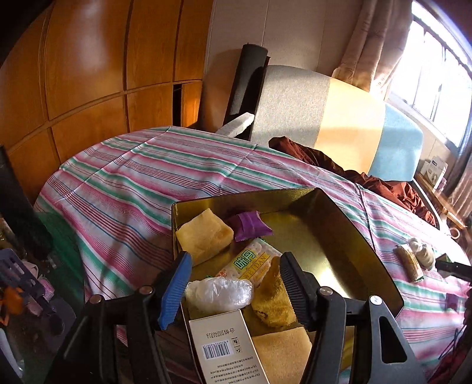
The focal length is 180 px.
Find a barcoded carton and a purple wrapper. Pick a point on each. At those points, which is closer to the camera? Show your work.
Barcoded carton: pixel (224, 351), depth ~ 11.4 cm
Purple wrapper: pixel (249, 226), depth ~ 25.8 cm
Compare the depths: 11.4 < 25.8
Closer: barcoded carton
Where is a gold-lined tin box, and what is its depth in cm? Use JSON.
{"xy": [324, 236], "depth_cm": 29.6}
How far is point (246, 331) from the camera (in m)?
0.129
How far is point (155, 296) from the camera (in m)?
0.071
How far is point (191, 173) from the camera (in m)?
0.398
